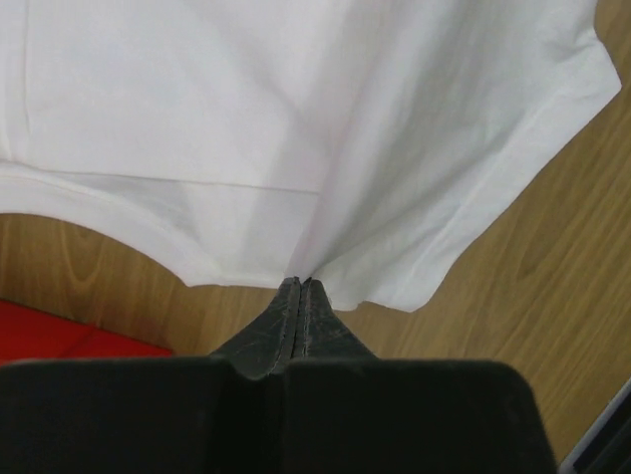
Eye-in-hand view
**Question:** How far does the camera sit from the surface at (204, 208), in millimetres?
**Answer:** approximately 247 mm

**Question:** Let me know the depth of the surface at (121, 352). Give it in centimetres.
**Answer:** approximately 26.7 cm

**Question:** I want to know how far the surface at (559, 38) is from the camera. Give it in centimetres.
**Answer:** approximately 19.8 cm

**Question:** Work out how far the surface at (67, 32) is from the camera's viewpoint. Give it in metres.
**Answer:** approximately 0.219 m

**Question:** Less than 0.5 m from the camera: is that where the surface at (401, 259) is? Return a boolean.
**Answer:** true

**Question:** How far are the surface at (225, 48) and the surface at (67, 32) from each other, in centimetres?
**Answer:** approximately 9.0 cm

